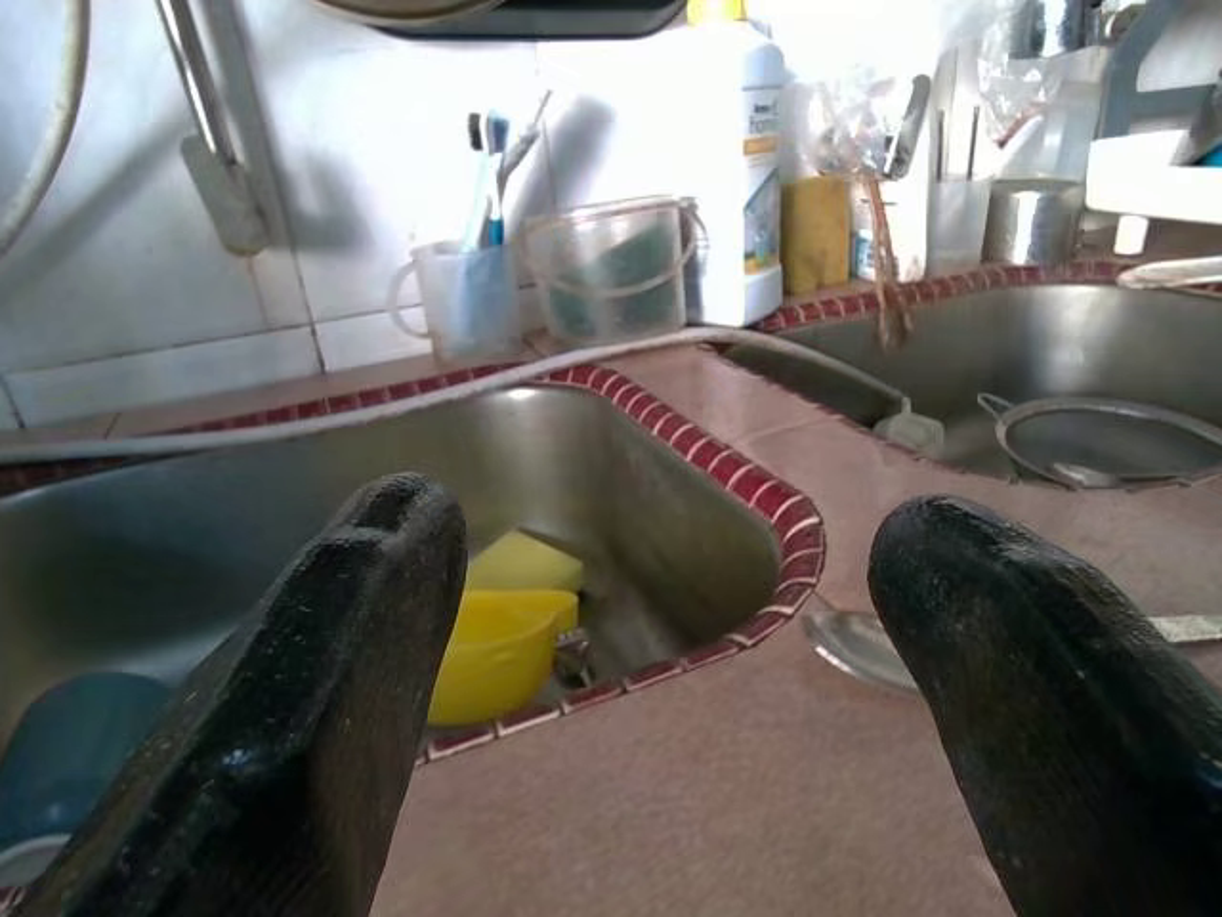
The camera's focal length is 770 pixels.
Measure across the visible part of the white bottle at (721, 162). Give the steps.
Real span: about 6.9 cm
Opposite edges: (684, 165), (778, 159)
Span in pixels = sqrt((778 - 684)^2 + (165 - 159)^2) = 94 px
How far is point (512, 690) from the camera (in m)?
0.390
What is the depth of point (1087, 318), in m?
0.663
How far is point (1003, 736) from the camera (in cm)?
7.5
